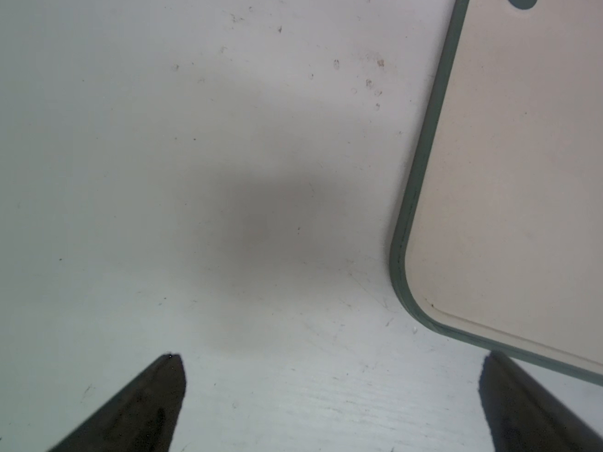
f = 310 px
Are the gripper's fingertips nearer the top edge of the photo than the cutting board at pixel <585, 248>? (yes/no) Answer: no
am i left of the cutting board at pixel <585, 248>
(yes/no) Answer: yes
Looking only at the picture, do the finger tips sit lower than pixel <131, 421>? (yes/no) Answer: no
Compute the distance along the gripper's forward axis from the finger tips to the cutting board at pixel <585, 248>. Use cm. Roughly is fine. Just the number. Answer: 9
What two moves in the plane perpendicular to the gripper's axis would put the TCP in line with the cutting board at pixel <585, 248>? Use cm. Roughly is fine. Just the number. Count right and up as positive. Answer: [15, -3]
